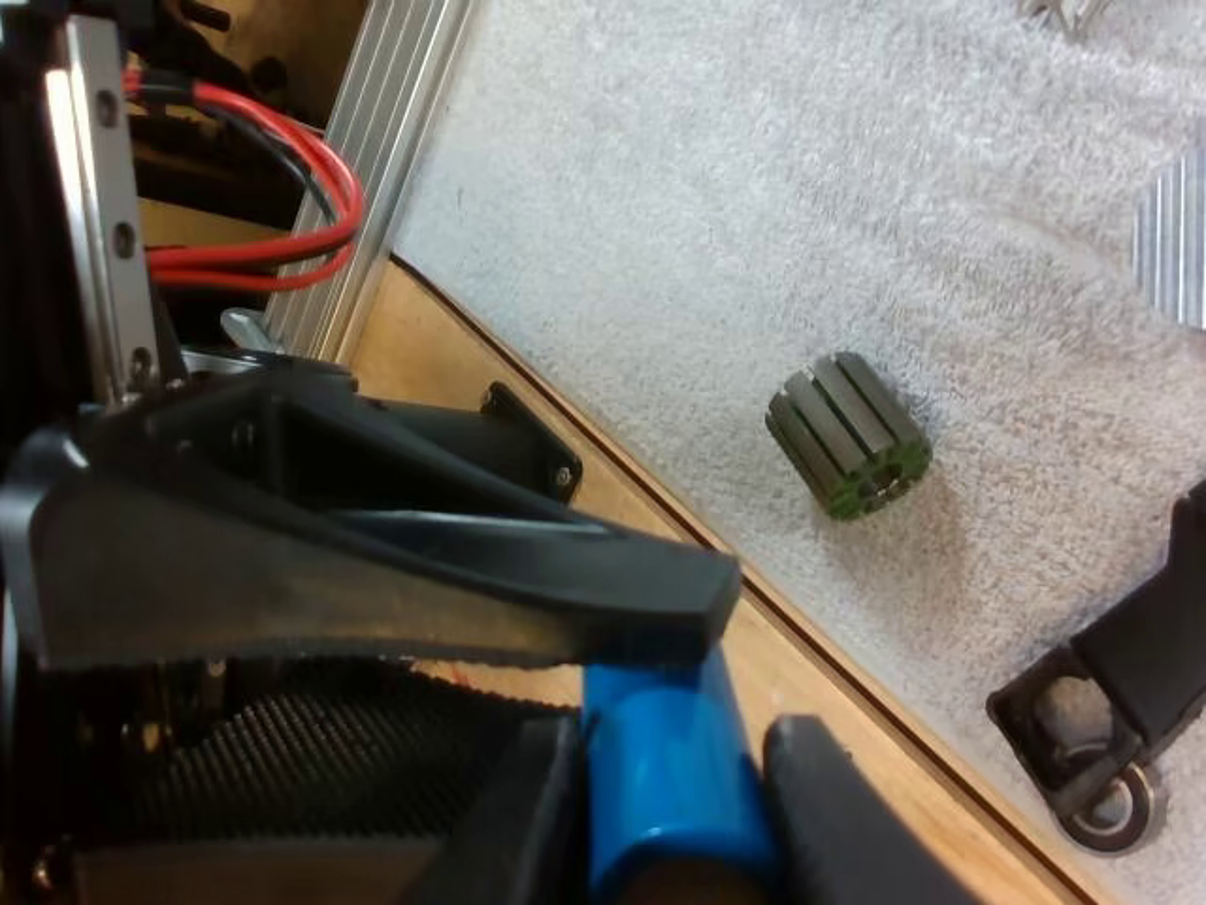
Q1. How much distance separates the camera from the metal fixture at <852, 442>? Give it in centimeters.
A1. 36.0 centimeters

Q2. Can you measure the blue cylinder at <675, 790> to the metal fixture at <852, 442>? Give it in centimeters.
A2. 27.1 centimeters

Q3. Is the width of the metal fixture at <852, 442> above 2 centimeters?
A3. Yes

